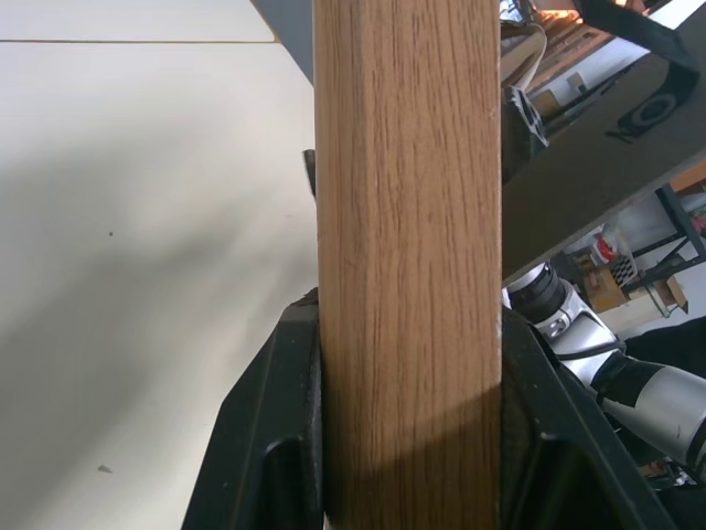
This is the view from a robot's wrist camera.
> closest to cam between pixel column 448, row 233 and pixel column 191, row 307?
pixel column 448, row 233
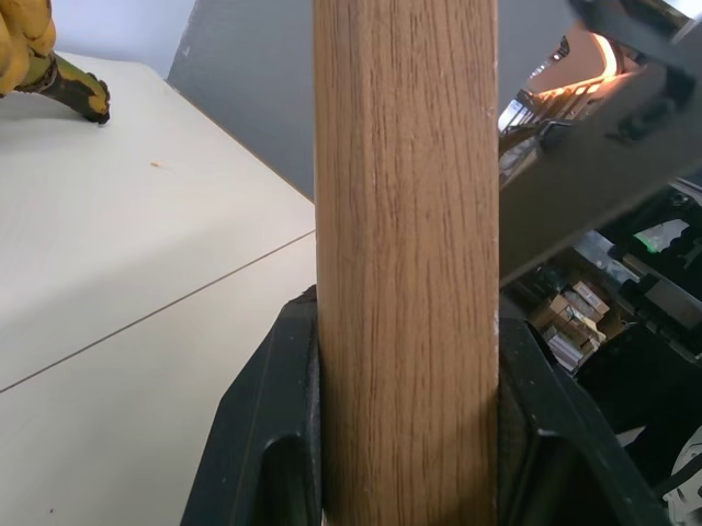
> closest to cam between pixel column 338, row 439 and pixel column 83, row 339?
pixel column 338, row 439
